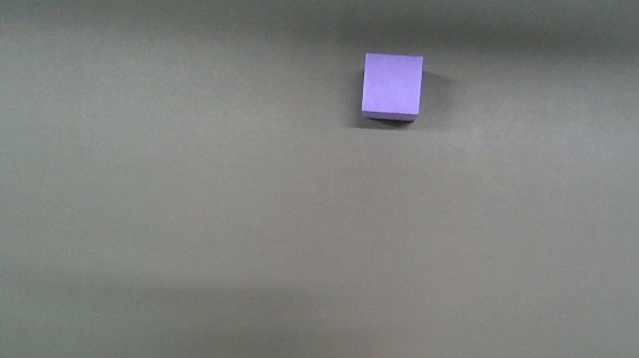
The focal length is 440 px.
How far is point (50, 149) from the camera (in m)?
0.553
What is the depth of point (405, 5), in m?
0.506
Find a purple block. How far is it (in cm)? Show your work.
Position in the image: (393, 76)
Opposite edges: (363, 84), (419, 89)
Size in the image = √((419 - 363)² + (89 - 84)²) = 56 px
Real size ≈ 6.0 cm
Depth = focal length × real size / size in the image = 440 × 6.0 / 56 = 47.1 cm
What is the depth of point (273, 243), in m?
0.556
